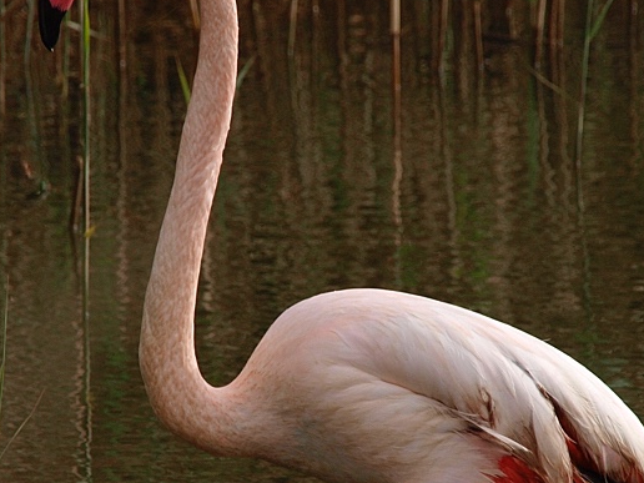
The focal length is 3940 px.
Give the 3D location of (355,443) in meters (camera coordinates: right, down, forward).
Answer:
(0.08, 0.47, 9.08)

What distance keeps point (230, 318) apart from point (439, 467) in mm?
4936

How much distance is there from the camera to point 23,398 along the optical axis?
40.8 feet

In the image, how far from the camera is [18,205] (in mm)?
17503

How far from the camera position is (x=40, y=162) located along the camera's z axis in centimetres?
1902

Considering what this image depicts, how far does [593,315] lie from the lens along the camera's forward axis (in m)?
13.4

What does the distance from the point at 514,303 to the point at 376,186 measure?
3.81 m

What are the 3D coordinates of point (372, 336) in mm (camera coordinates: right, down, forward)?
(116, 217, 9021)

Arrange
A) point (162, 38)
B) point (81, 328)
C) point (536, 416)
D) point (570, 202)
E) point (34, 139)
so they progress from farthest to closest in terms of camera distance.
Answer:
point (162, 38) > point (34, 139) > point (570, 202) > point (81, 328) > point (536, 416)

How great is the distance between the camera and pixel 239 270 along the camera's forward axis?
15.1 meters

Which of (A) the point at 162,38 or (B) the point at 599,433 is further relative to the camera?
(A) the point at 162,38

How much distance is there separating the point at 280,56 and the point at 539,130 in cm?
415

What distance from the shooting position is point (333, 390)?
29.6 ft

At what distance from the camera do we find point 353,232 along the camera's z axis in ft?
52.3

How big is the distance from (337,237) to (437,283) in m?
1.49

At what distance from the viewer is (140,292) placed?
14.8 m

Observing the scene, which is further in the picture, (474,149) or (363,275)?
(474,149)

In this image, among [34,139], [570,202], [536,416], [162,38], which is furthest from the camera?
[162,38]

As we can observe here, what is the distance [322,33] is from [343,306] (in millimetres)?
15282

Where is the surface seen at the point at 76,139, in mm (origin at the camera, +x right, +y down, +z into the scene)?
(-1247, -520, 20054)

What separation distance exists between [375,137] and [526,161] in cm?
136

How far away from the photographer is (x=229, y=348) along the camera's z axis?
13.2 meters

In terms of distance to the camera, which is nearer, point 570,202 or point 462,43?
point 570,202
